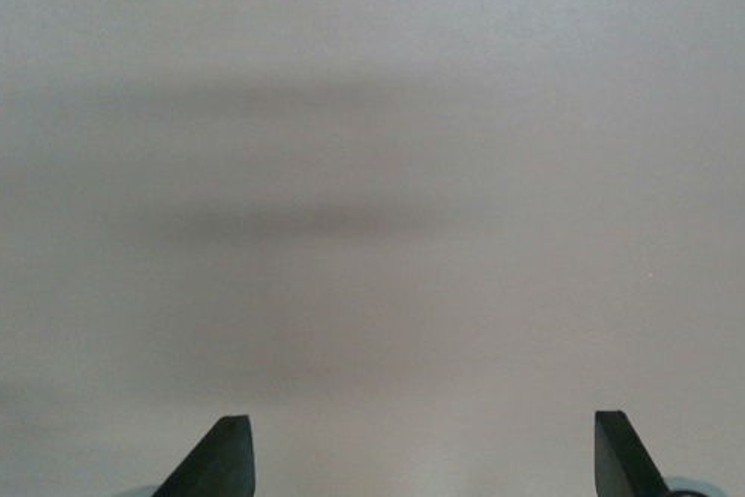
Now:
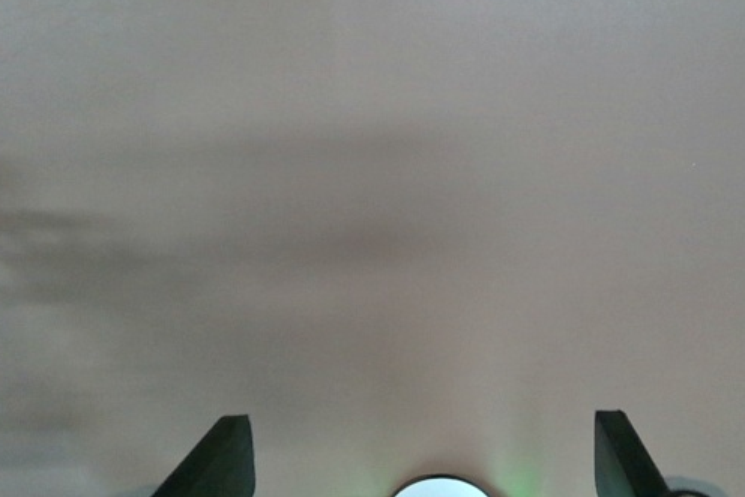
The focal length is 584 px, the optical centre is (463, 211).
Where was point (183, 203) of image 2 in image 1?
[72, 316]
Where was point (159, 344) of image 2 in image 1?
[47, 467]
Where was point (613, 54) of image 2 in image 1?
[561, 160]
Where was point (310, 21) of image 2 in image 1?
[215, 119]
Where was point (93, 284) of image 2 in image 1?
out of view
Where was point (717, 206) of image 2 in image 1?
[671, 317]
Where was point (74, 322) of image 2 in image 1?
out of view
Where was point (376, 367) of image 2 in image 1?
[299, 486]
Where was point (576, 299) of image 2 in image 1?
[519, 414]
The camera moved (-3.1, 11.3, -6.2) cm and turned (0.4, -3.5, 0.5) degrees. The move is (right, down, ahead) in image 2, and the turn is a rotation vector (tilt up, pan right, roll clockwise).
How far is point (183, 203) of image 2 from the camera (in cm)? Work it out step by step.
Same point in image 1: (72, 316)
Lens distortion: small
Without the rotation = (72, 316) rotated by (-0.4, 3.5, -0.5) degrees = (122, 319)
Parallax in y = 319 − 203 = 116 px
Pixels from centre = 319 − 211 = 108 px
Depth = (focal length × move down − pixels from centre × move ahead) / parallax = (584 × 11.3 − 108 × (-6.2)) / 116 = (6599.2 − (-669.6)) / 116 = 7268.8 / 116 = 62.7 cm
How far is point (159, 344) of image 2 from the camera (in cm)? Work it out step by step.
Same point in image 1: (47, 467)
Lens distortion: small
Without the rotation = (47, 467) rotated by (-0.4, 3.5, -0.5) degrees = (100, 465)
Parallax in y = 465 − 344 = 121 px
Pixels from centre = 465 − 211 = 254 px
Depth = (focal length × move down − pixels from centre × move ahead) / parallax = (584 × 11.3 − 254 × (-6.2)) / 121 = (6599.2 − (-1574.8)) / 121 = 8174 / 121 = 67.6 cm
